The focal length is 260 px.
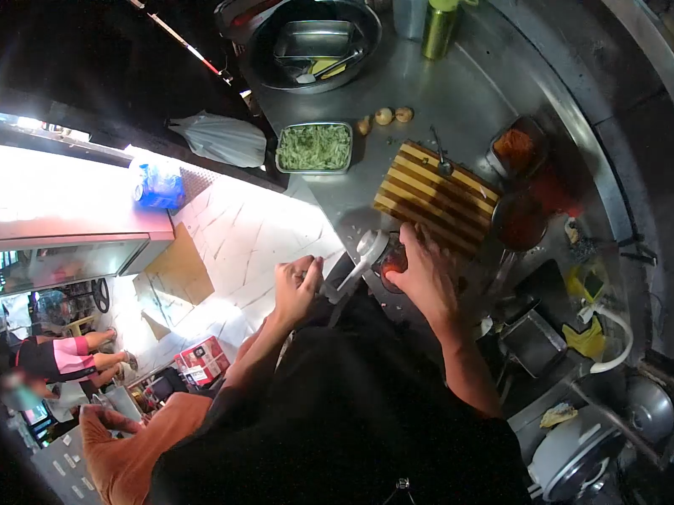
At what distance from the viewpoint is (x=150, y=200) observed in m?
1.414

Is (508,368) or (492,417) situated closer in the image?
(492,417)

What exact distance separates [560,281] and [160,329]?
2.851 meters

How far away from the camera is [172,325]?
193.5cm

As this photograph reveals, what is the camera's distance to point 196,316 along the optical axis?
1834 mm

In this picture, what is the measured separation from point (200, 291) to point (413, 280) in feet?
6.088

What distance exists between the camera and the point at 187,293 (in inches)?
71.87

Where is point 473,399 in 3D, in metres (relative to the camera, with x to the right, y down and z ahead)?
(0.198, 0.226, 0.304)

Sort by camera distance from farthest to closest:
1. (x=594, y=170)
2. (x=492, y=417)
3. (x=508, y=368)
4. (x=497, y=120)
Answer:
(x=508, y=368), (x=497, y=120), (x=594, y=170), (x=492, y=417)

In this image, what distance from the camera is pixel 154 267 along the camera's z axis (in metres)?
1.846

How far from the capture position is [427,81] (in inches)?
24.57

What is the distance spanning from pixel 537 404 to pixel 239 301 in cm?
181.7

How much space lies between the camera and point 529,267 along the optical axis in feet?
1.951

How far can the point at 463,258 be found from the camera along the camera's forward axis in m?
0.617

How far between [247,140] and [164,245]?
4.694ft

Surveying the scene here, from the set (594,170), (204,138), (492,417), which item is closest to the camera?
(492,417)

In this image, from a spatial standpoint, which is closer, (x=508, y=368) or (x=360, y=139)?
(x=360, y=139)

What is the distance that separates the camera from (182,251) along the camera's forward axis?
5.804ft

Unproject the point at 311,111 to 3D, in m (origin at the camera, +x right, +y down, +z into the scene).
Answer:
(-0.088, -0.439, 0.726)

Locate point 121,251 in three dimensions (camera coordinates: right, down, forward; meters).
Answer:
(-1.614, 0.006, 1.429)

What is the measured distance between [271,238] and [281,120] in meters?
0.987

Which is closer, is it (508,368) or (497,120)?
(497,120)

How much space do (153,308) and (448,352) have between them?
8.236 ft
